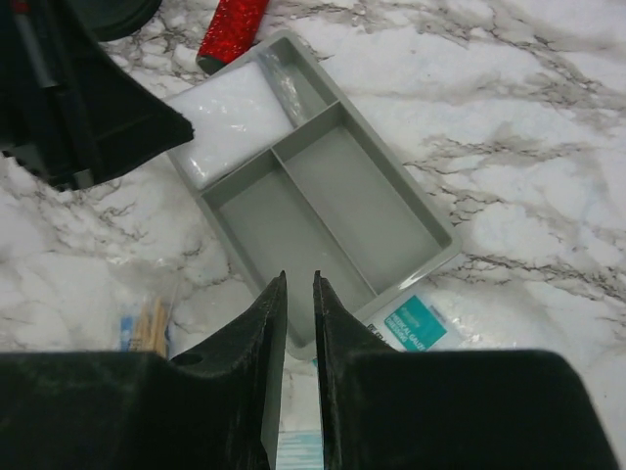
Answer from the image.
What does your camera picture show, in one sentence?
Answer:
It shows a grey divided tray on a marble-patterned surface, with a few small packaged items around it and dark gripper parts at the edges.
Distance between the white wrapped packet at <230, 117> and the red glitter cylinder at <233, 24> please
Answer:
9.2 centimetres.
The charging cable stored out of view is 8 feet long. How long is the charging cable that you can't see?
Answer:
The charging cable is 8 feet long.
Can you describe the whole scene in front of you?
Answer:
A grey tray with divided compartments sits on a white marble-patterned surface, with a white wrapped packet in one compartment and the two largest compartments empty. Around it are a red cylindrical object, a packet with a teal patch, and a clear bag holding thin tan sticks. Dark gripper fingers show at the bottom, and another dark gripper-like shape reaches in from the left.
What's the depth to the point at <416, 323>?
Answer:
28.6 centimetres.
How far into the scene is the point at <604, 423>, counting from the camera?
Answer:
25.7 centimetres.
